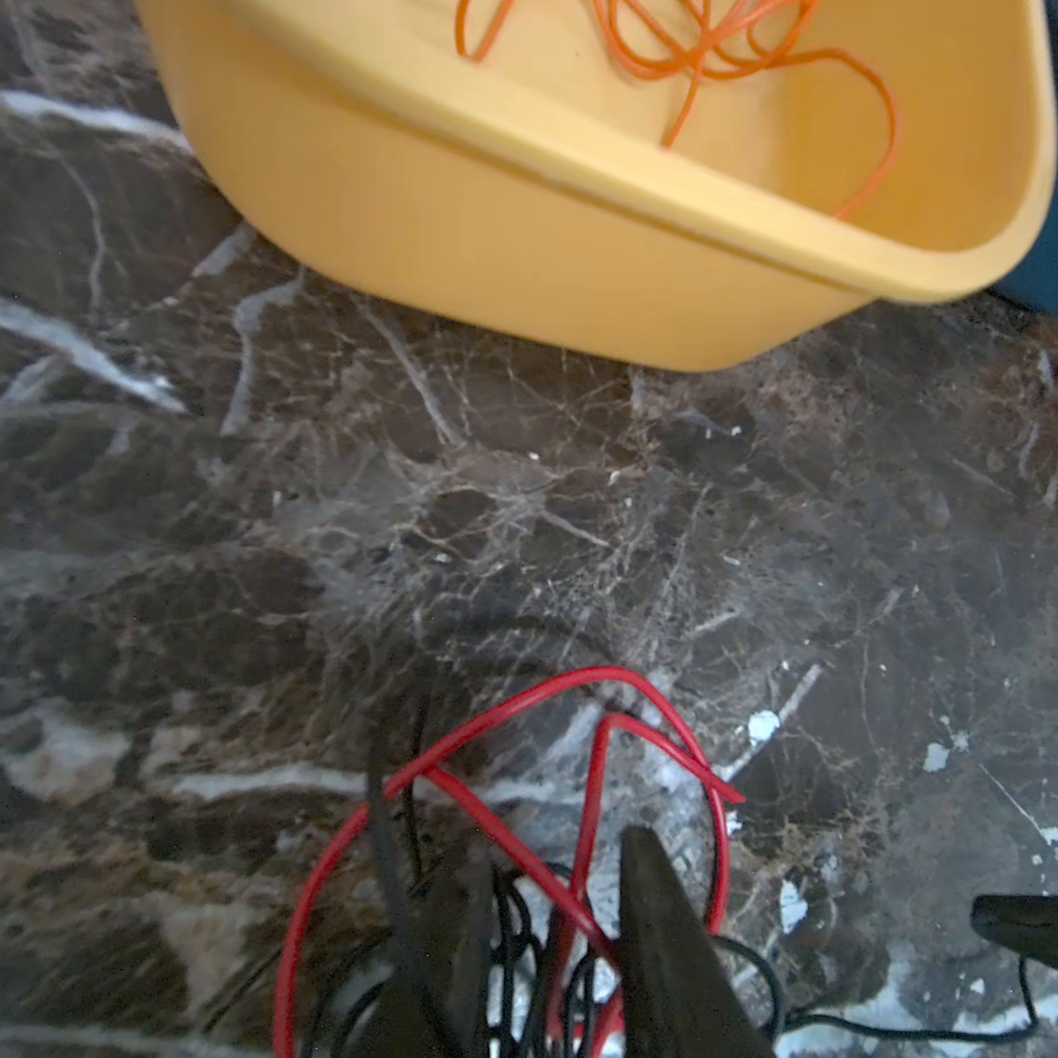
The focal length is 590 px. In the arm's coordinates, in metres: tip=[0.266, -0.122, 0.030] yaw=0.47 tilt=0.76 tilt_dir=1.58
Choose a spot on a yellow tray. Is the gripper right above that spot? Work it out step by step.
Yellow tray: pixel (486, 192)
Going straight down, the gripper lands at: (519, 848)
Gap right in the picture ~ -0.020 m
Gap up in the picture ~ 0.088 m
Picture right, in the arm's axes = (cos(yaw), sin(yaw)) = (cos(0.47), sin(0.47)) = (0.892, 0.453)
Picture up, in the arm's axes = (-sin(yaw), cos(yaw)) = (-0.453, 0.892)
Move = gap right * picture right + gap up * picture up = -0.020 * (0.892, 0.453) + 0.088 * (-0.453, 0.892) = (-0.058, 0.069) m
New position = tip + move = (0.266, -0.122) + (-0.058, 0.069) = (0.208, -0.053) m
Distance to move = sqrt((-0.058)**2 + 0.069**2) = 0.090 m
Lined up (within 0.02 m)? 0.090 >= 0.02, so no
